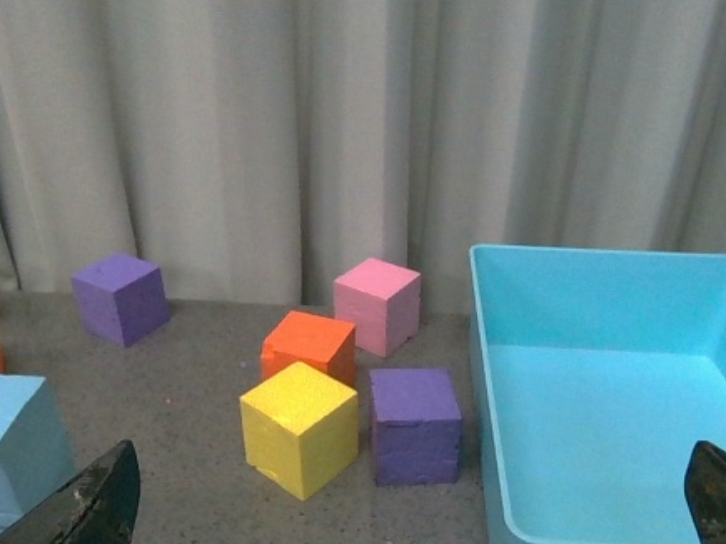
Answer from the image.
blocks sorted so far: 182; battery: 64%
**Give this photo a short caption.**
Colourful blocks beside a blue bin

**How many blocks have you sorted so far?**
I have sorted 182 blocks so far.

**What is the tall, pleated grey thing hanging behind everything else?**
It is a grey curtain.

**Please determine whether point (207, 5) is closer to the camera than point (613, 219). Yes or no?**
yes

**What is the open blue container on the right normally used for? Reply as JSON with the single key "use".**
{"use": "holding or storing things"}

